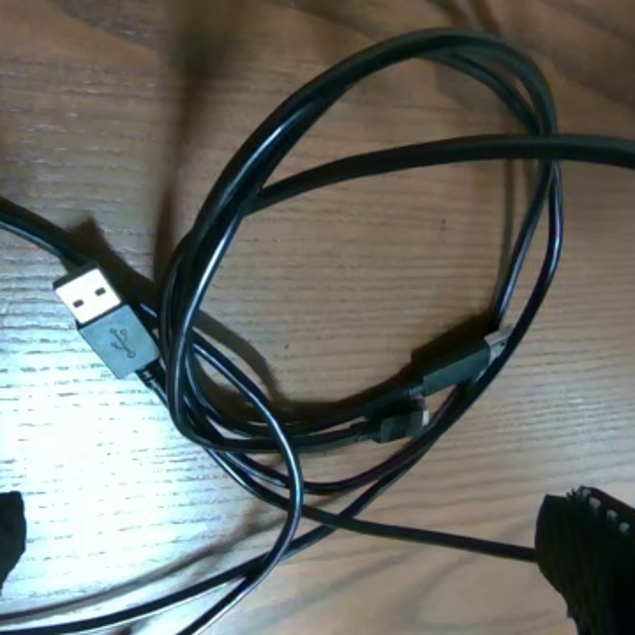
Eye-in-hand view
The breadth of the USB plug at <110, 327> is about 14mm.
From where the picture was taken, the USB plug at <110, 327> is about 148mm away.
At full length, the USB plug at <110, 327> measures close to 31mm.
